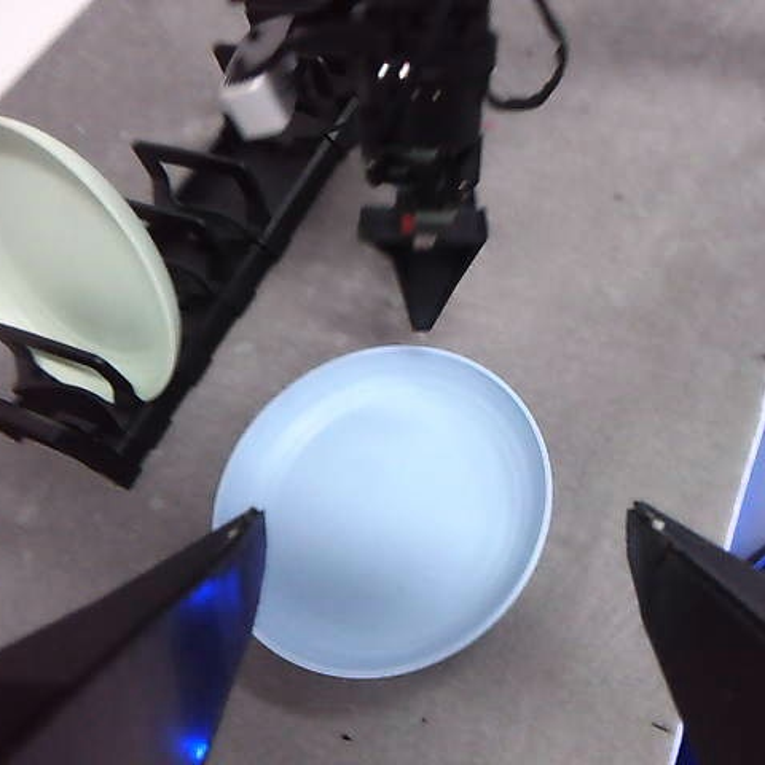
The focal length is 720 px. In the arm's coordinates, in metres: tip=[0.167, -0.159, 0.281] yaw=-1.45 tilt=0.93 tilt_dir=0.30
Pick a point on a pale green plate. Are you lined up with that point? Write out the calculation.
Pale green plate: at (45, 239)
Going straight down, the gripper lands at: (576, 722)
Gap right in the image ≈ -0.303 m
Gap up in the image ≈ 0.278 m
Image right, in the arm's axes = (cos(yaw), sin(yaw)) = (cos(-1.45), sin(-1.45)) = (0.121, -0.993)
Image up, in the arm's axes = (-sin(yaw), cos(yaw)) = (0.993, 0.121)
Move = gap right × image right + gap up × image up = -0.303 × (0.121, -0.993) + 0.278 × (0.993, 0.121) = (0.239, 0.335) m
Target = tip + move = (0.167, -0.159) + (0.239, 0.335) = (0.406, 0.176) m
Length of the move = √(0.239² + 0.335²) = 0.412 m
Lined up (within 0.02 m)? 0.412 ≥ 0.02, so no
